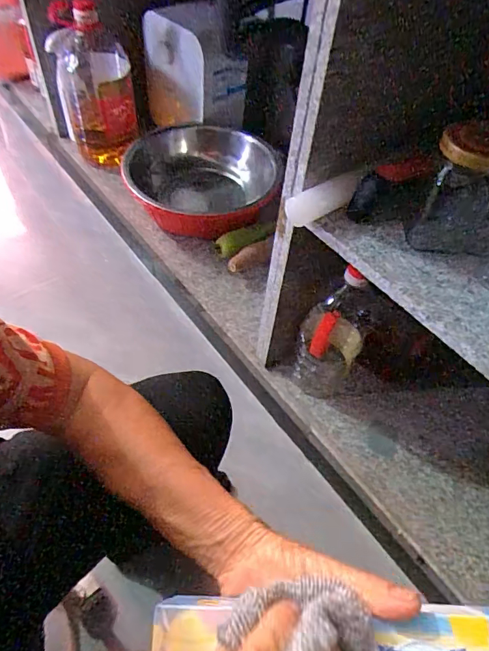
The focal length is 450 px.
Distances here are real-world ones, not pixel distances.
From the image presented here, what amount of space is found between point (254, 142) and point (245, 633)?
1.013 metres

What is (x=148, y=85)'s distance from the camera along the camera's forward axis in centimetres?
108.9

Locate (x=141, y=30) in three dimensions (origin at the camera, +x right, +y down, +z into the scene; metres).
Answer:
(-0.231, -0.663, 0.982)

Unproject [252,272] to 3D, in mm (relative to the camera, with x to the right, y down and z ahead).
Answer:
(16, -110, 924)

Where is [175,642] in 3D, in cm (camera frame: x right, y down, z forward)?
(-3.8, 17.3, 24.8)

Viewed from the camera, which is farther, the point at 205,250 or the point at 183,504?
the point at 205,250

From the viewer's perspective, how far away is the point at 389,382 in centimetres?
74.1

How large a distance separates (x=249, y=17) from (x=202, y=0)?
106mm

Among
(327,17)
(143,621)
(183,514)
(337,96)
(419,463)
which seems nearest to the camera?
(183,514)

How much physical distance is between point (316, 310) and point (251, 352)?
0.204m

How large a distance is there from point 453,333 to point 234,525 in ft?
0.909

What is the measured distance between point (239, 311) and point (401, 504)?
1.455 feet

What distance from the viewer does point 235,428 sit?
2.861 feet

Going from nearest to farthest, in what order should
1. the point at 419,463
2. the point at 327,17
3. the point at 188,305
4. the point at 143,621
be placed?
the point at 327,17
the point at 143,621
the point at 419,463
the point at 188,305

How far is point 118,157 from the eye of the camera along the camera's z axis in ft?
3.726

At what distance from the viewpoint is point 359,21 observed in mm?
357

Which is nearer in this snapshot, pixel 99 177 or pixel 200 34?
pixel 200 34

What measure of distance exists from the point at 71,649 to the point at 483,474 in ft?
2.115

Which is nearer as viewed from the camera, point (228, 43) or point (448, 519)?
point (448, 519)

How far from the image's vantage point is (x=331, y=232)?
1.676 ft

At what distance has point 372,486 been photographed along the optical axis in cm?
70.6

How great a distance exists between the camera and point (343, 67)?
1.317 ft

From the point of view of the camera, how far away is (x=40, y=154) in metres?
1.276
